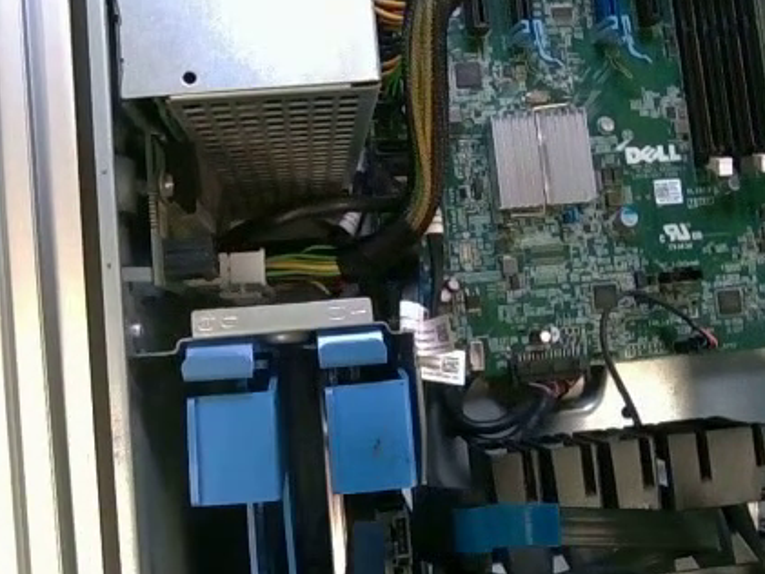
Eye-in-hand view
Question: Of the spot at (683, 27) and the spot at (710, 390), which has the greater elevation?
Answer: the spot at (683, 27)

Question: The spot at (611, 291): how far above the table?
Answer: 20 mm

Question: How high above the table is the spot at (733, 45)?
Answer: 21 mm

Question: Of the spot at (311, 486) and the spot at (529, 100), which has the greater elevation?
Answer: the spot at (311, 486)

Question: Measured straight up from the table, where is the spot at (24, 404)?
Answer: 0 mm

